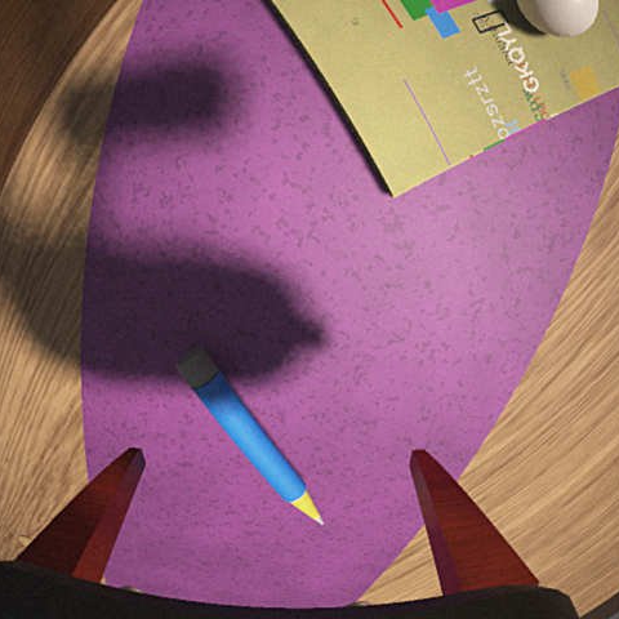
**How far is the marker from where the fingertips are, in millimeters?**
61

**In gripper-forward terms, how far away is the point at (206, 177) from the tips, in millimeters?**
63

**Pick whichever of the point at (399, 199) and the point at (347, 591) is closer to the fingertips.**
point at (399, 199)

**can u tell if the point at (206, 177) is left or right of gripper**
left

